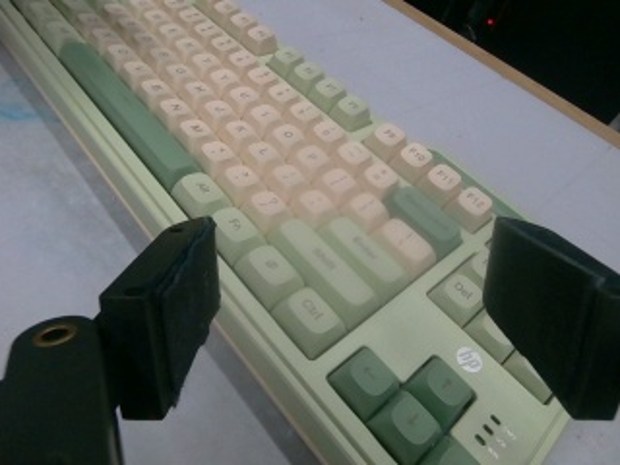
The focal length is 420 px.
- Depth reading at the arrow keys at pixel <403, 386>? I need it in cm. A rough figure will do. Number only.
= 14
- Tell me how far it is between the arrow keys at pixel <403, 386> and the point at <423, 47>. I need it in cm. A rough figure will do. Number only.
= 38
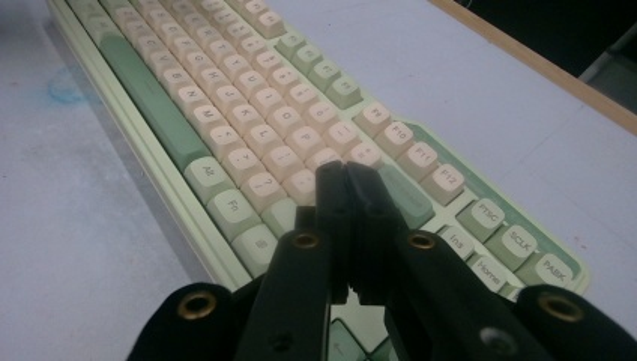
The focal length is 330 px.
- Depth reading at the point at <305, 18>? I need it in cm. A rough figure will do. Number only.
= 33
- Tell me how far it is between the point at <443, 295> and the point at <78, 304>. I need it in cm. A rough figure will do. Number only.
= 15
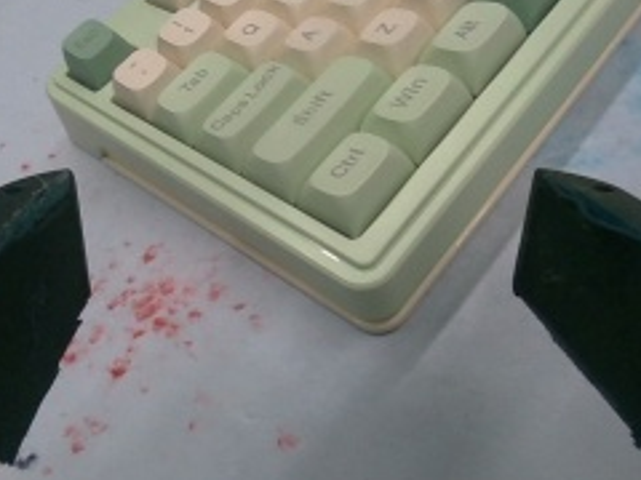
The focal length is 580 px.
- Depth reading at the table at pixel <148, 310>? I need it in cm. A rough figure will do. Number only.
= 16
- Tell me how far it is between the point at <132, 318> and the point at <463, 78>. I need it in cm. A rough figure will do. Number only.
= 11
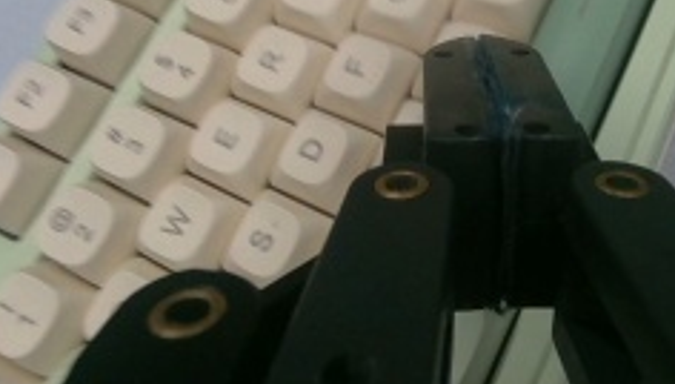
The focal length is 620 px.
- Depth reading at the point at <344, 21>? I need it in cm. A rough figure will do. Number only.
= 13
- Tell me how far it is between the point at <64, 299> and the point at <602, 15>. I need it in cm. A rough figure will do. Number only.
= 12
